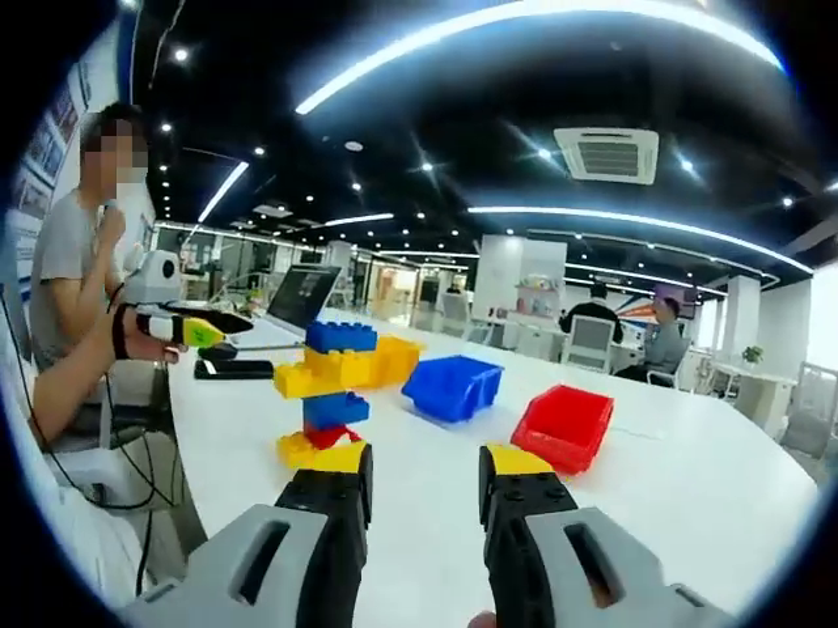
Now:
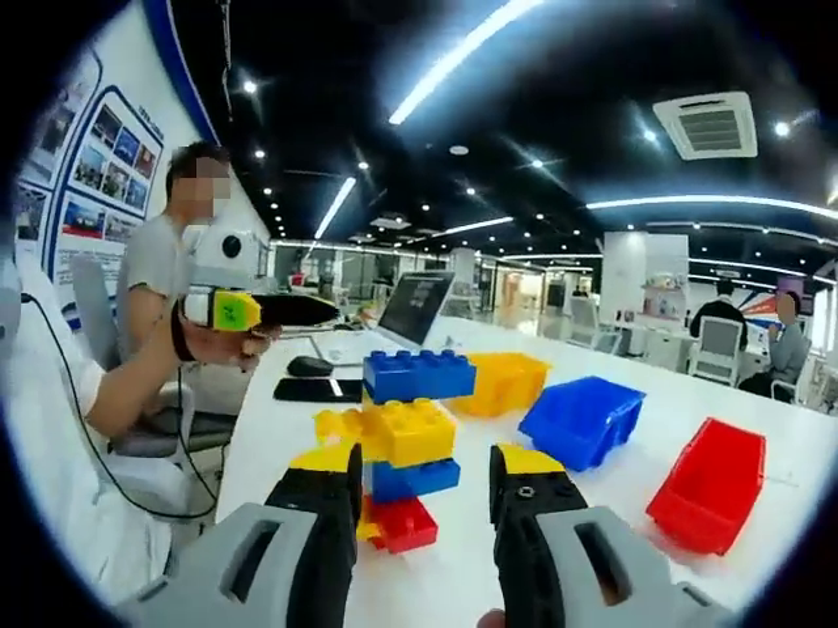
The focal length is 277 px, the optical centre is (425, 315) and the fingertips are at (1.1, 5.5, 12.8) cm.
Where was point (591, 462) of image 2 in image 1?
[462, 416]
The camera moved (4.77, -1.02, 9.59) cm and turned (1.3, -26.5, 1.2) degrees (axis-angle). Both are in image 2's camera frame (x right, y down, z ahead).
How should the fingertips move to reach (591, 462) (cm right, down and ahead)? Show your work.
In image 1: (462, 416)
Lens distortion: too large to triangulate
Estimated depth: about 25.8 cm
Right of the camera: about 20.3 cm
Down from the camera: about 18.0 cm
From the fingertips = (right, down, depth) - fingertips = (20.3, 18.0, 25.8) - (1.1, 5.5, 12.8) = (19.2, 12.5, 13.0) cm
If I closed now, would that point be between the fingertips? no
